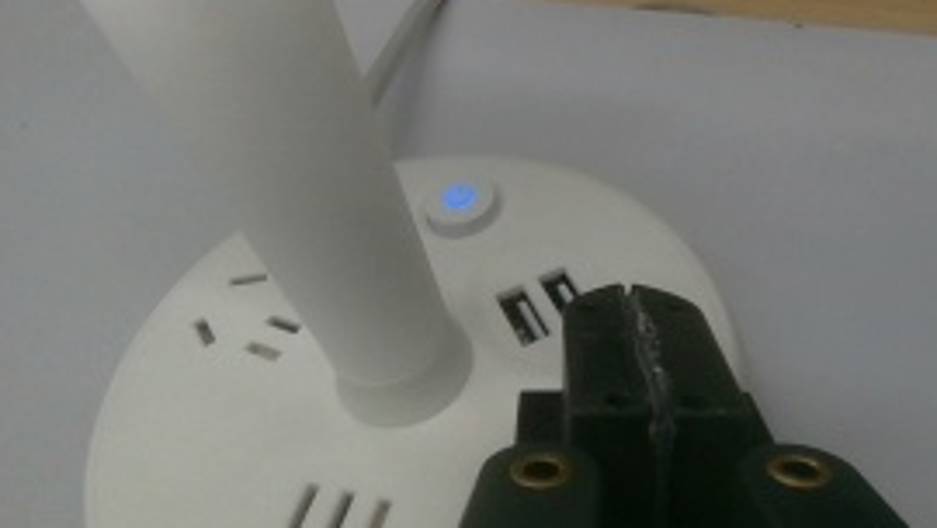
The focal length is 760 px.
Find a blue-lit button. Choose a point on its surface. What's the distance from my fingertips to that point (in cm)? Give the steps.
Where the fingertips would meet: pixel (610, 356), depth ~ 11.2 cm
Blue-lit button: pixel (463, 206), depth ~ 15.4 cm
Ahead = object depth - fingertip depth = 15.4 - 11.2 = 4.2 cm
Right of the fingertips ~ -2.7 cm
Down from the fingertips ~ -2.8 cm
Total distance = sqrt(ahead**2 + right**2 + down**2) = sqrt(4.2**2 + (-2.7)**2 + (-2.8)**2) = 5.7 cm
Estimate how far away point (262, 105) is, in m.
0.078
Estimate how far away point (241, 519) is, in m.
0.119
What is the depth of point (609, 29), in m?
0.245
